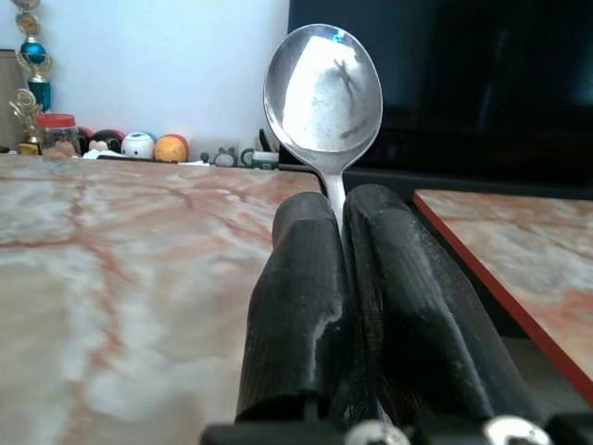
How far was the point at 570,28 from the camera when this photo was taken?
2.972 feet

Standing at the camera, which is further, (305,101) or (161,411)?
(161,411)

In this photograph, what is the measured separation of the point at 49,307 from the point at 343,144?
287 millimetres

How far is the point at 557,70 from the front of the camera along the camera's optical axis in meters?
0.955

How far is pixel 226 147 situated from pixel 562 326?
3.512ft

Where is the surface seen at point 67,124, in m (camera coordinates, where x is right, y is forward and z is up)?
(-0.647, 1.029, 0.264)

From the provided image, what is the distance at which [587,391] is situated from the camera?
270 millimetres

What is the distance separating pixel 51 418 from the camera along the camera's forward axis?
201 millimetres

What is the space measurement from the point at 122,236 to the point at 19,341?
6.50 inches

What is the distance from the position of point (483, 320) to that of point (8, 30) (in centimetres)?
141.8

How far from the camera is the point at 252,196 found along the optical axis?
55.5 centimetres

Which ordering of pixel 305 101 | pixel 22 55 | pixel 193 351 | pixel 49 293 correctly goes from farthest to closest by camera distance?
pixel 22 55 > pixel 49 293 > pixel 193 351 > pixel 305 101

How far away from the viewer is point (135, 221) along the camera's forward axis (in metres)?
0.445

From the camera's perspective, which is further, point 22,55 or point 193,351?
point 22,55

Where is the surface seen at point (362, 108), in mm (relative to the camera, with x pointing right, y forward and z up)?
(21, 119, 36)

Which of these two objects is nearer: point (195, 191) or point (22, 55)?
point (195, 191)

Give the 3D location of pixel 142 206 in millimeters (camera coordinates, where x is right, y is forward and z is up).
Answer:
(-207, 492, 17)

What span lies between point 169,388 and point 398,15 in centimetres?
94.9

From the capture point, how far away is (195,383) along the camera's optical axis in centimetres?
23.2

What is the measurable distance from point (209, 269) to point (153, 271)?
5.2 cm

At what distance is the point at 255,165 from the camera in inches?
46.57

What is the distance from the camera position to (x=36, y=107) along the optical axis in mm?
1084

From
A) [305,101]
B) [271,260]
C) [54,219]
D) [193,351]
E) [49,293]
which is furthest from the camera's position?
[54,219]
